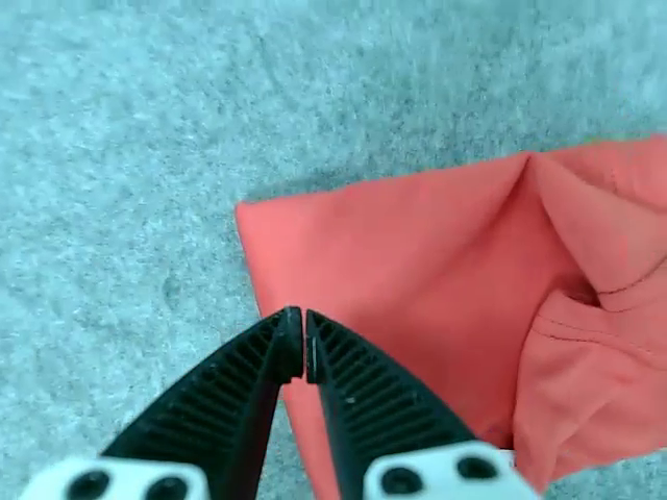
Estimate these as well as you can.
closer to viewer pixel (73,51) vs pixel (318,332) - pixel (318,332)
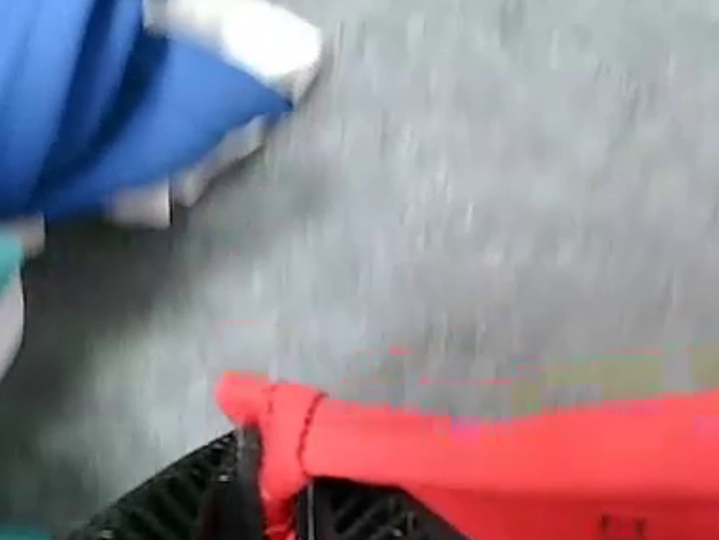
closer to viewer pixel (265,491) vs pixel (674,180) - pixel (265,491)
